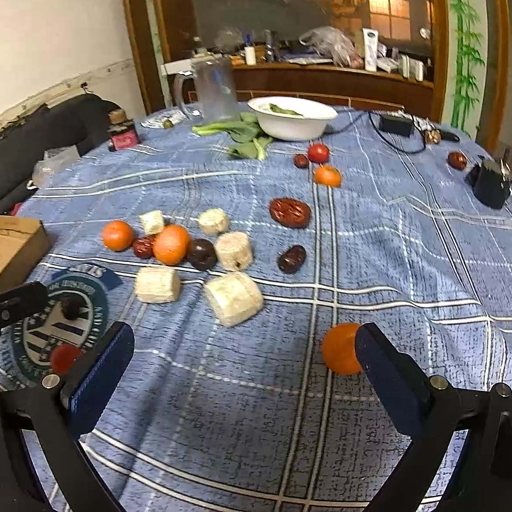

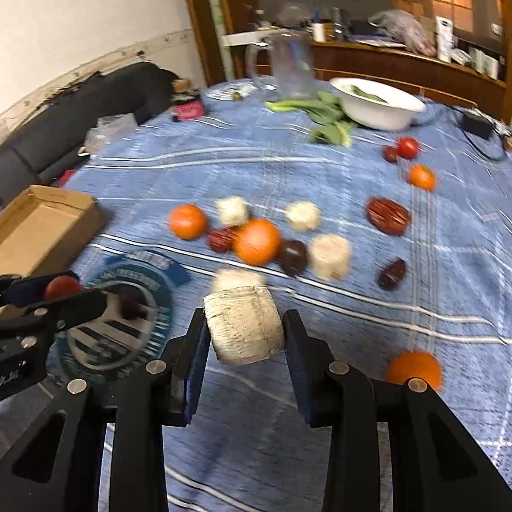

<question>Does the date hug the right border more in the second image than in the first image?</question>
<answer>yes</answer>
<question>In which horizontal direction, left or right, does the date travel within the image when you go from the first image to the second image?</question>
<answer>right</answer>
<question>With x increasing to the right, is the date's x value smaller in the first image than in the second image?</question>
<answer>yes</answer>
